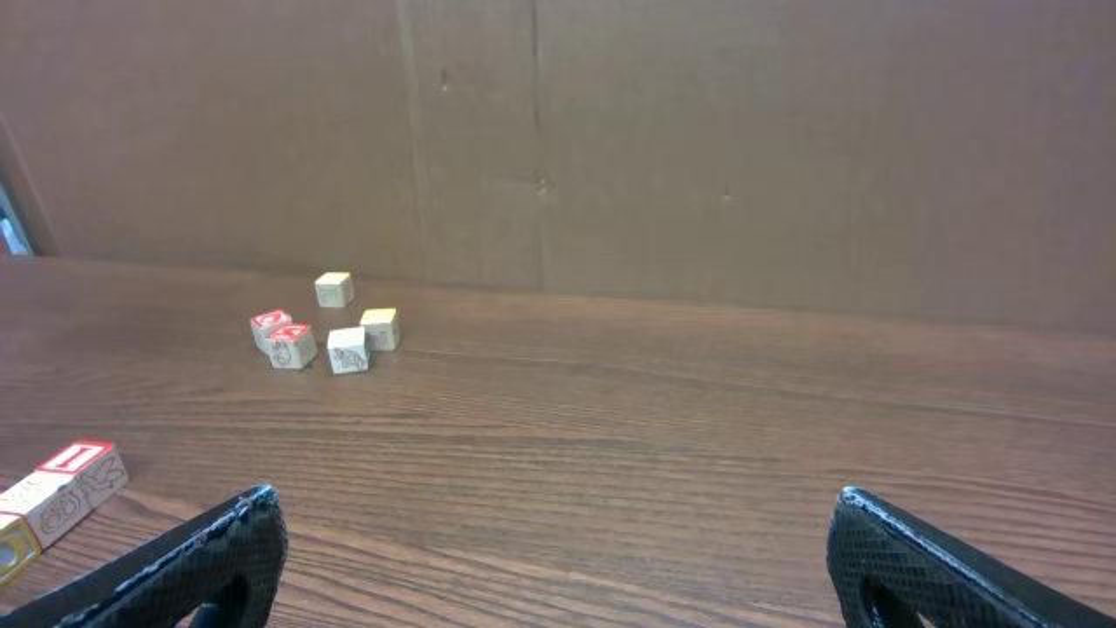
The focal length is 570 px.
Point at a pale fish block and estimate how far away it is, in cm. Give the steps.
Position in the image: (292, 342)
Edge pixels: (292, 325), (292, 368)
Size in pixels = 368 − 325 = 43 px
Real size ≈ 3.9 cm
Depth = focal length × real size / size in pixels = 570 × 3.9 / 43 = 51.7 cm
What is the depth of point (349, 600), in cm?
29.3
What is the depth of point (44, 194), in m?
0.819
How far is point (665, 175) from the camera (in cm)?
57.0
